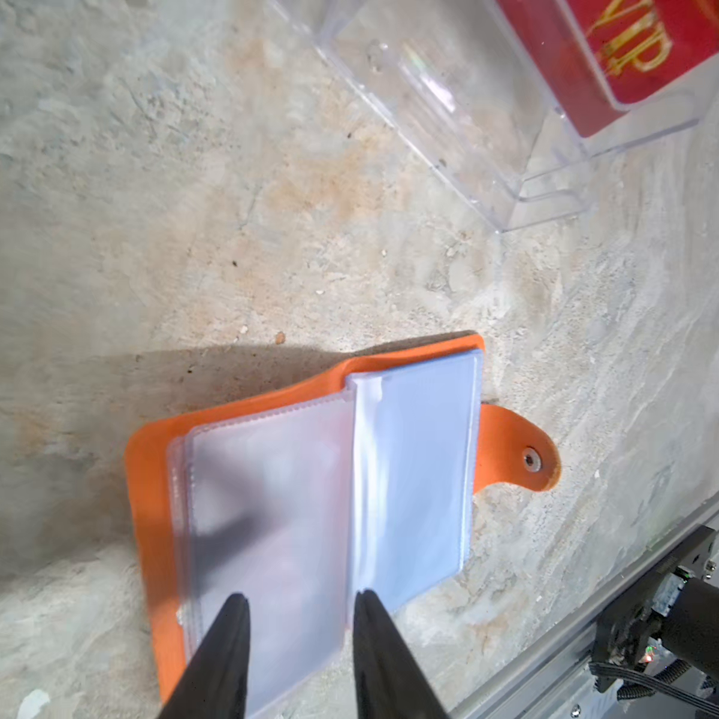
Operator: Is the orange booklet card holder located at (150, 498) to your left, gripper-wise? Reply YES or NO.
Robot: YES
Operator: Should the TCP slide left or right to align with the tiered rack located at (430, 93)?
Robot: right
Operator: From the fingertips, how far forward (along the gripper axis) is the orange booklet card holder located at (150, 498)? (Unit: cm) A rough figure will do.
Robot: ~2 cm
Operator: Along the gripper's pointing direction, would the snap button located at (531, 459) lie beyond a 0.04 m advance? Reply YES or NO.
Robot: YES
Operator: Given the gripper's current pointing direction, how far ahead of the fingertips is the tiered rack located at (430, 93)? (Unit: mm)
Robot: ~96 mm
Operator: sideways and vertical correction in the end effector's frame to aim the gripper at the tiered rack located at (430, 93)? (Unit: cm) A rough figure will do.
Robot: 5 cm to the right; 11 cm up
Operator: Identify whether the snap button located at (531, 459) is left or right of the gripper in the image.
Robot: right
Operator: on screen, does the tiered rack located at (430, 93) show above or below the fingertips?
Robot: above
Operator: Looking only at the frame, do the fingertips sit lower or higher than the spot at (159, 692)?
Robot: higher
